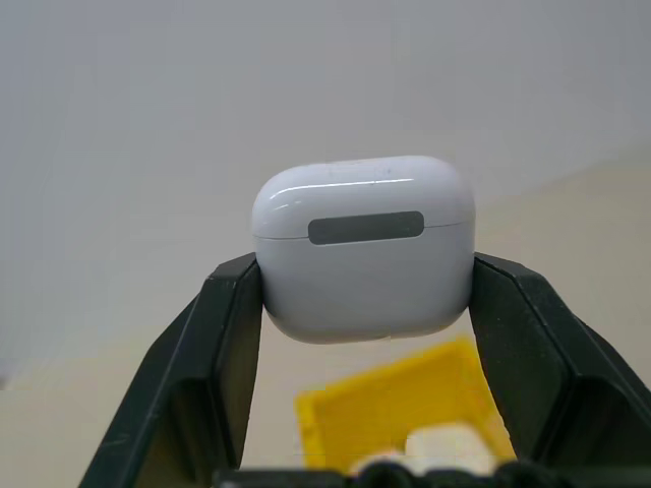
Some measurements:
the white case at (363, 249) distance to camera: 9 cm.
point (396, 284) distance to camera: 9 cm.
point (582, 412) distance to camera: 6 cm.
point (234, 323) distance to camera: 7 cm.
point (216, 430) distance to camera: 6 cm.
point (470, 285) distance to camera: 9 cm.
